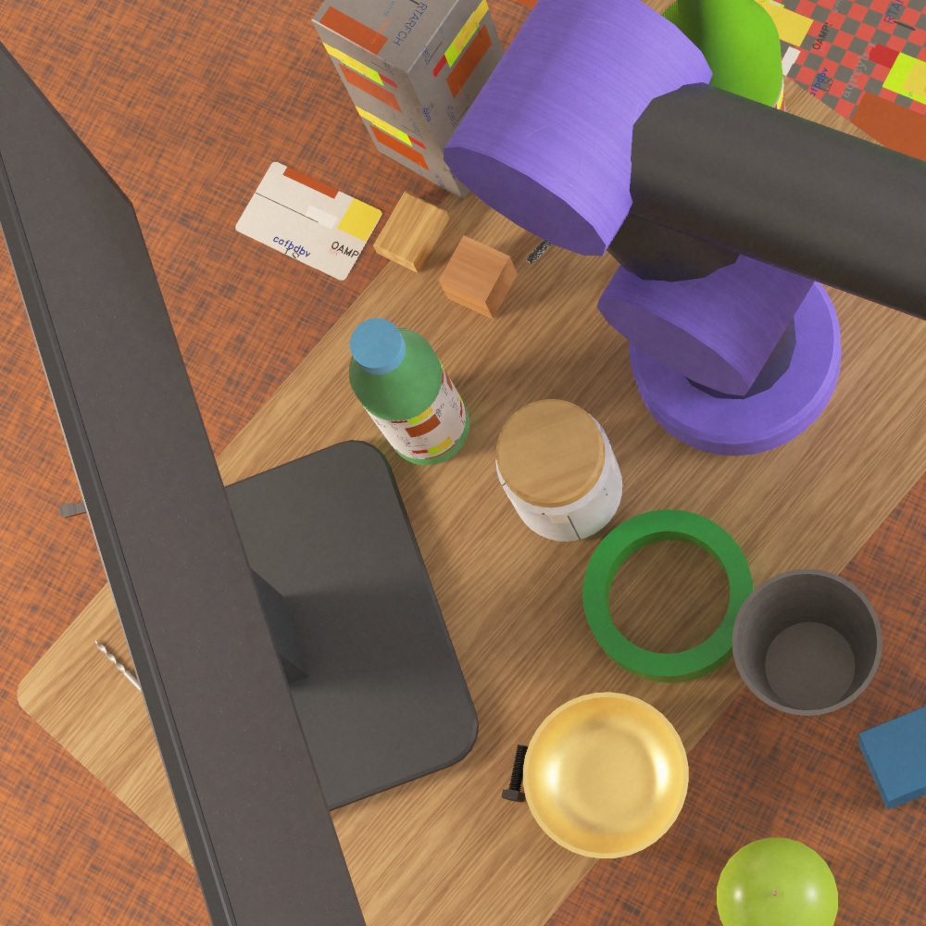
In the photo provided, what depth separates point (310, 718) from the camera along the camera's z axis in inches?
57.04

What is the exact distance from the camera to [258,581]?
1.406m

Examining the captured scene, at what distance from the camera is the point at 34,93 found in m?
1.231

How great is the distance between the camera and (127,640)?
100.9 centimetres

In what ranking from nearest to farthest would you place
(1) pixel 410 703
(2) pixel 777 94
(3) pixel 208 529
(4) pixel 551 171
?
1. (4) pixel 551 171
2. (3) pixel 208 529
3. (2) pixel 777 94
4. (1) pixel 410 703

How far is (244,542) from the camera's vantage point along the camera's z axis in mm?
1486

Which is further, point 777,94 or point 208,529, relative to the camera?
point 777,94

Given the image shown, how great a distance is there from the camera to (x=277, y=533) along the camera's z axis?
4.868 feet

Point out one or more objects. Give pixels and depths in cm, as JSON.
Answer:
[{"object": "card", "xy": [308, 220], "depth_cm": 154.7}, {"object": "cup", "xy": [807, 642], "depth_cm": 141.6}]

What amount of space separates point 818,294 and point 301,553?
360 millimetres

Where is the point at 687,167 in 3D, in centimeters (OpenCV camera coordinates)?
(11.3, -14.9, 117.6)

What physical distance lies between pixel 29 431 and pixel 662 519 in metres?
0.426

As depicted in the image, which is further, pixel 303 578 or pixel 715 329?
pixel 303 578

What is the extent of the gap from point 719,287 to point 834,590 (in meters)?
0.209

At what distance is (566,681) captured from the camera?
1438 millimetres

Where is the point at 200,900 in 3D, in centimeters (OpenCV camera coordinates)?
(-16.2, 26.9, 144.1)

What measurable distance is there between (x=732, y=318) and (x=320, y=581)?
348 millimetres

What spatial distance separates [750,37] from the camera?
1294mm
